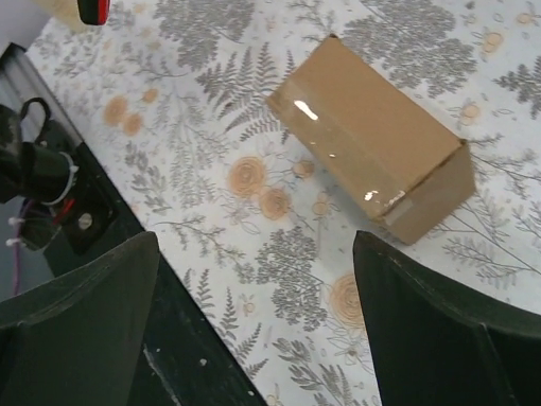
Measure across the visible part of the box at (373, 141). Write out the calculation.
Actual span ≈ 5.7 cm
Edge pixels: (337, 178), (413, 102)
Span in the image = √((413 - 337)² + (178 - 102)²) = 107 px
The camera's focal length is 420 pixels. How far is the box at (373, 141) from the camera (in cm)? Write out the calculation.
Depth = focal length × actual span / span in the image = 420 × 5.7 / 107 = 22.4 cm
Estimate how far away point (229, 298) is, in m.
0.363
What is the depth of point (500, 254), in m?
0.274
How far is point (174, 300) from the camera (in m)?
0.392
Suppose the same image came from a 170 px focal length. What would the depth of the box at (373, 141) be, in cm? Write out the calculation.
Depth = focal length × actual span / span in the image = 170 × 5.7 / 107 = 9.1 cm
